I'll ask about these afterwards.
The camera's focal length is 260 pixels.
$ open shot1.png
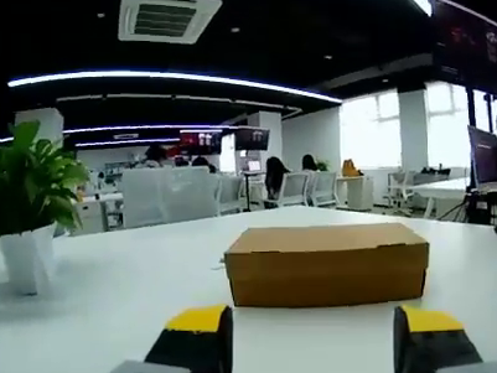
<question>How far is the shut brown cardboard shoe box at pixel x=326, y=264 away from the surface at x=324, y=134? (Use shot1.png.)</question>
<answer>about 5.65 metres</answer>
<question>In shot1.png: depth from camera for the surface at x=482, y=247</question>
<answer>about 0.43 metres</answer>
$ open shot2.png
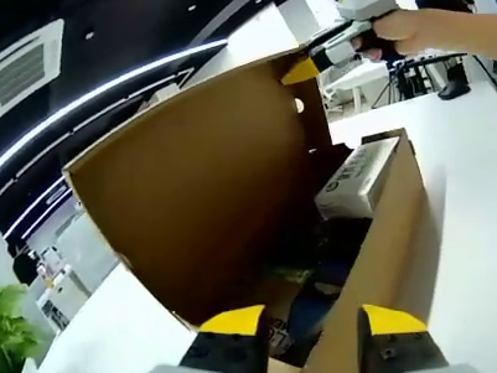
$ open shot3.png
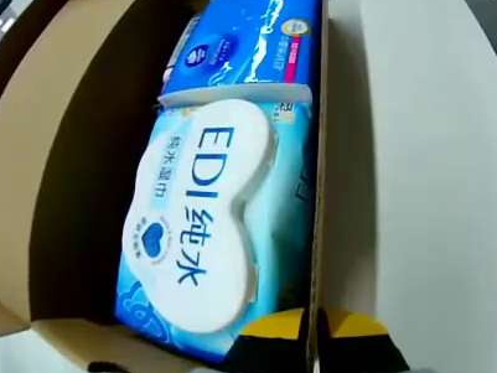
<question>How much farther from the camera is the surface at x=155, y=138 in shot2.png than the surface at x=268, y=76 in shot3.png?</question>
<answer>0.08 metres</answer>
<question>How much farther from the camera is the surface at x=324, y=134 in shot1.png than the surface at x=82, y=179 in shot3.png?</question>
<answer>5.46 metres</answer>
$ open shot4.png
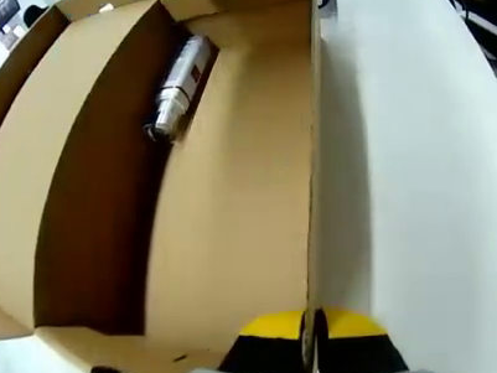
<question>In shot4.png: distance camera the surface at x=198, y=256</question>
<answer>about 0.18 metres</answer>
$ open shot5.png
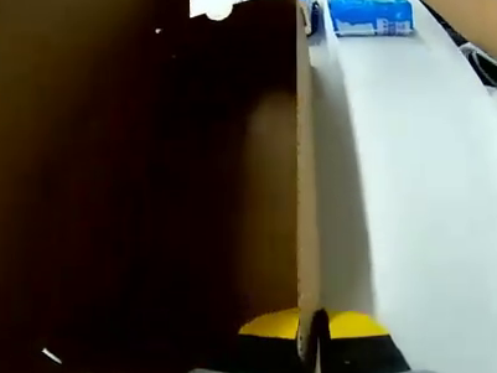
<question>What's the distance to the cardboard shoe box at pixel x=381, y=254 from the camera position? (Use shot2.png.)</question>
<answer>about 0.17 metres</answer>
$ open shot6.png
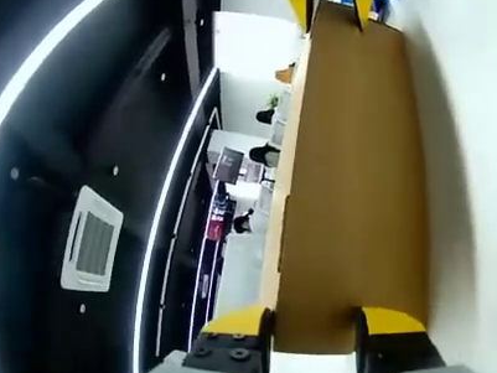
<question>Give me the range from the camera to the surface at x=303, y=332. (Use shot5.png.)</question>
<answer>about 0.08 metres</answer>
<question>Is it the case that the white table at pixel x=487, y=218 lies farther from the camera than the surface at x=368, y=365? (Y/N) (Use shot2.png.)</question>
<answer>Y</answer>
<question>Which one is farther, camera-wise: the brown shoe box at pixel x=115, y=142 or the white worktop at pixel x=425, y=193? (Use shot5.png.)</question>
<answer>the brown shoe box</answer>
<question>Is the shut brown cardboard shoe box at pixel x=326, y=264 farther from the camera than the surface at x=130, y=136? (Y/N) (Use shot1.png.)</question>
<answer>N</answer>
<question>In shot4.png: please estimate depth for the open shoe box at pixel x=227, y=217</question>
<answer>about 0.18 metres</answer>
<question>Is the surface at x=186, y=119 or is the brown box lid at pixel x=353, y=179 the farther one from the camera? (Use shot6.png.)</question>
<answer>the surface at x=186, y=119</answer>
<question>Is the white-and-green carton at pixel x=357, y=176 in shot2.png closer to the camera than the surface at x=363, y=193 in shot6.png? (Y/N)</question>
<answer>N</answer>
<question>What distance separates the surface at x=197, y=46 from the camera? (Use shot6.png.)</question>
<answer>about 4.40 metres</answer>
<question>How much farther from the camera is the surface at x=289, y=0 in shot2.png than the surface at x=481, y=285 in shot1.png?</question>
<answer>3.83 metres</answer>
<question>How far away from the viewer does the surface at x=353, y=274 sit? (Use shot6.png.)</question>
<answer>about 0.11 metres</answer>
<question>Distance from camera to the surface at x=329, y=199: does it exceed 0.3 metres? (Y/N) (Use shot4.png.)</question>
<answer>N</answer>
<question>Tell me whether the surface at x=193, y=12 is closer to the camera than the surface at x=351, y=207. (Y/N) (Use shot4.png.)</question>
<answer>N</answer>
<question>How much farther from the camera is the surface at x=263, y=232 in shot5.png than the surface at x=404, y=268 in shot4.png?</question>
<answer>0.04 metres</answer>
